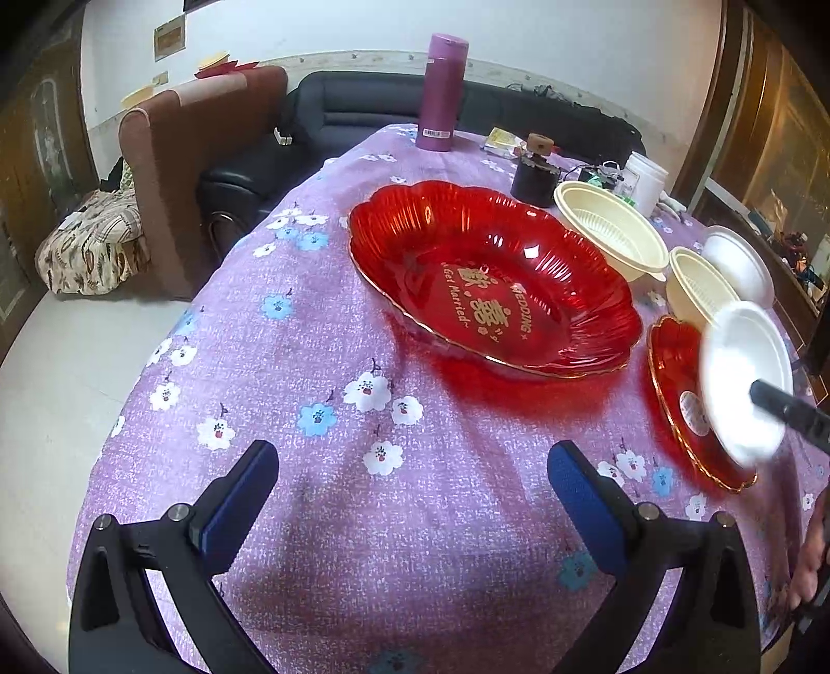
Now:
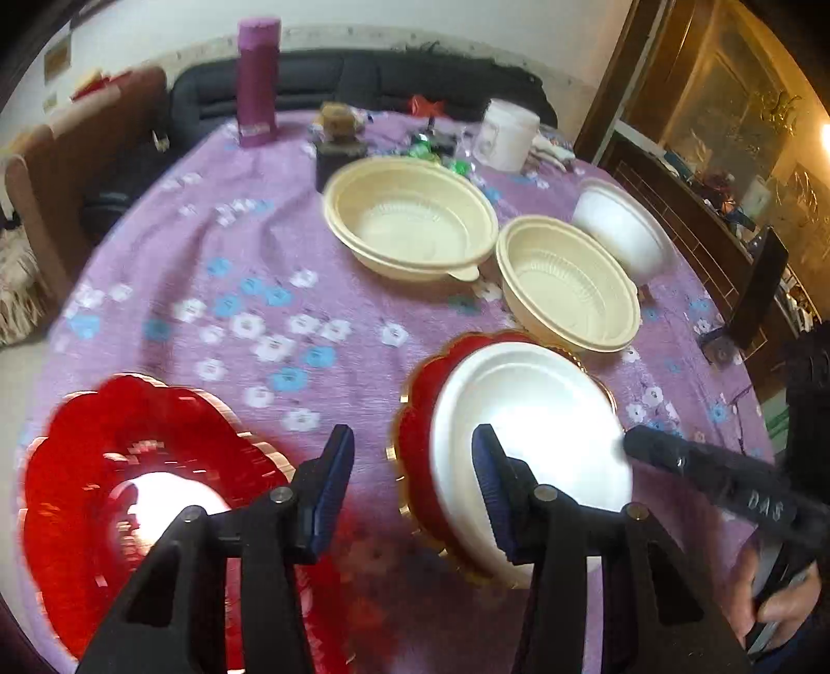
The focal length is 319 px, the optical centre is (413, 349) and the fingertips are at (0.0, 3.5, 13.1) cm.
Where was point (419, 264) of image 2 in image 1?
[634, 261]
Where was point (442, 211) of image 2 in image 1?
[616, 231]
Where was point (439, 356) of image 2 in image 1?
[657, 325]
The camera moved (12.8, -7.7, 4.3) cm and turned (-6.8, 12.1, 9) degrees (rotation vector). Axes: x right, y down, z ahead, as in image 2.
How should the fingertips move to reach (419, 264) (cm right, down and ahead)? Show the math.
Same point in image 1: (634, 261)
Lens distortion: too large to triangulate
Depth ≈ 21.1 cm
Right of the camera = (x - centre x) * depth / focal length = (419 - 413) * 21.1 / 319 = 0.4 cm
Down from the camera = (y - centre y) * depth / focal length = (264 - 349) * 21.1 / 319 = -5.6 cm
Offset = (right, down, depth) - fingertips = (0.4, -5.6, 21.1) - (0.0, 3.5, 13.1) = (0.4, -9.1, 8.0) cm
Between the fingers? no
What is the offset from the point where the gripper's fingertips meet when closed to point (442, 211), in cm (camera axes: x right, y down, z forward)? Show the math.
Same point in image 1: (616, 231)
Lens distortion: too large to triangulate
Depth ≈ 29.9 cm
Right of the camera ≈ 2.9 cm
Down from the camera ≈ -13.9 cm
Offset = (right, down, depth) - fingertips = (2.9, -13.9, 29.9) - (0.0, 3.5, 13.1) = (2.9, -17.4, 16.8) cm
Between the fingers? no
